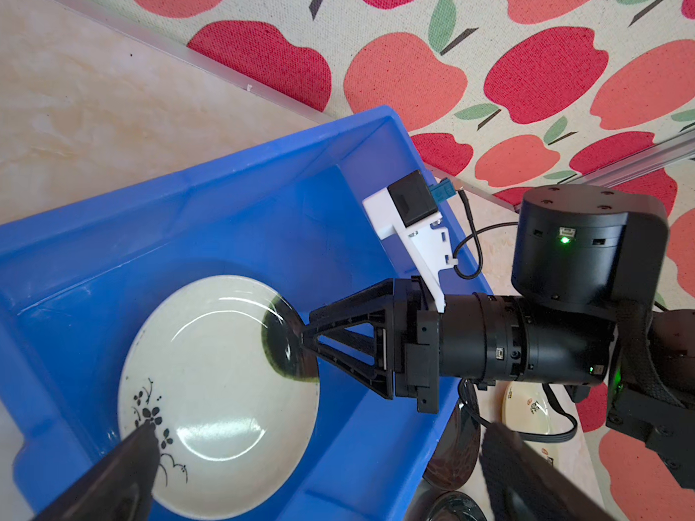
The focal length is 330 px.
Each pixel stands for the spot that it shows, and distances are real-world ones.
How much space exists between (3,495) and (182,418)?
0.300 ft

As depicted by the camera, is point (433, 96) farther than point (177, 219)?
Yes

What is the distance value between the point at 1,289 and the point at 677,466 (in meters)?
0.354

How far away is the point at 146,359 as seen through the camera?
0.211m

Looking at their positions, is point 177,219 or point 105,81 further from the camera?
point 105,81

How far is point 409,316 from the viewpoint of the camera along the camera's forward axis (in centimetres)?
24.0

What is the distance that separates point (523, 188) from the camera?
0.784m

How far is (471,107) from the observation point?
519 millimetres

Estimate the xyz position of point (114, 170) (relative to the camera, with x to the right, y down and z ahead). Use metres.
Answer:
(-0.184, -0.066, 0.246)

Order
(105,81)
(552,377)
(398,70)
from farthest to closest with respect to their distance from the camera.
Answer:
(398,70) → (105,81) → (552,377)

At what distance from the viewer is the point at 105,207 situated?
0.151m

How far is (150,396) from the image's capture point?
8.30 inches

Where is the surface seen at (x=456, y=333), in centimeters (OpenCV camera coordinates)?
(7.3, 4.6, 23.5)

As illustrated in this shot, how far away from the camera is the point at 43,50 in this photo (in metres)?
0.234

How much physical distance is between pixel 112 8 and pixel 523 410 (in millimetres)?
718

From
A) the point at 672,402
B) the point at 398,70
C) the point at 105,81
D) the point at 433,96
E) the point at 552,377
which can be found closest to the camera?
the point at 672,402

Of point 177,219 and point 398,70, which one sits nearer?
point 177,219

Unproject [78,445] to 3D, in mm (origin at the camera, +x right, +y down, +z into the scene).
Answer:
(-106, 68, 125)

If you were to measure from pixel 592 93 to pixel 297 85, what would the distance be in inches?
18.01

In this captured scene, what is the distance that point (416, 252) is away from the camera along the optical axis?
0.237 meters

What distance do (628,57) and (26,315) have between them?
71.1cm

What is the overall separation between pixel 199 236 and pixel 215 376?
0.107 metres

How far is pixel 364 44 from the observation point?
1.268 ft
